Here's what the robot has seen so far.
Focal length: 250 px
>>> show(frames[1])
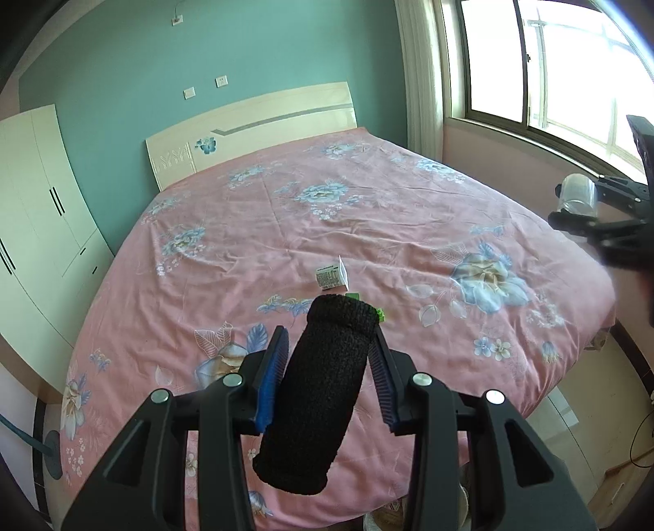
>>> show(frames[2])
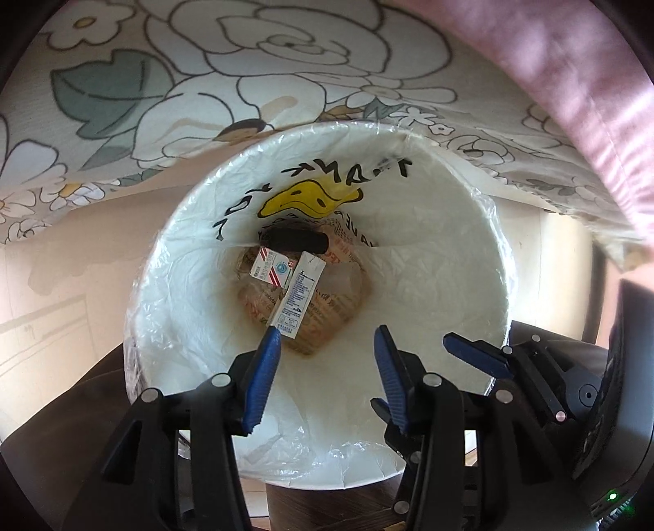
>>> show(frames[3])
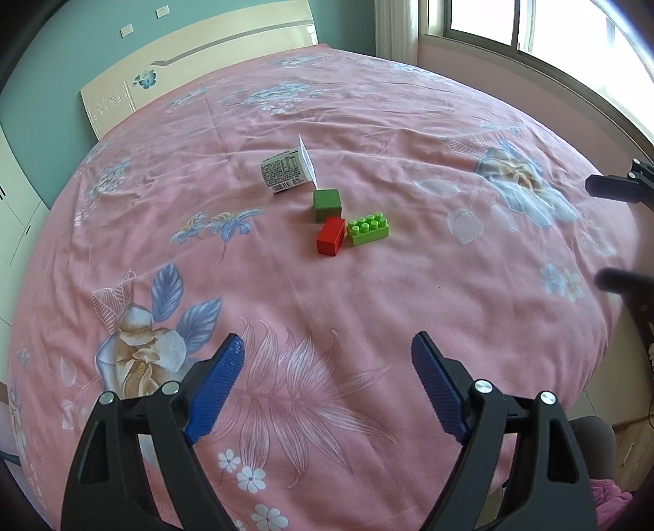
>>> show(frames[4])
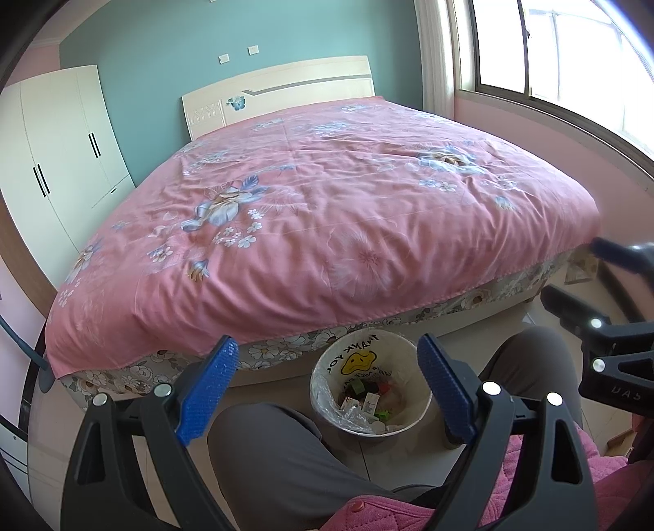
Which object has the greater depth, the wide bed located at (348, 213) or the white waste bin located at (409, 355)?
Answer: the white waste bin
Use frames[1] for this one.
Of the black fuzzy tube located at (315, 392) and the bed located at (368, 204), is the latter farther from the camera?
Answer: yes
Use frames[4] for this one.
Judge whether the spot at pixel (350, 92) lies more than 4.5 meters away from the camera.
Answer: no
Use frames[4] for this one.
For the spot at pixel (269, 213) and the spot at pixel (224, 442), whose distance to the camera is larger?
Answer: the spot at pixel (269, 213)
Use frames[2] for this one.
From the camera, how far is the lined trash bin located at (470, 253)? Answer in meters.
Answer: 0.17 meters
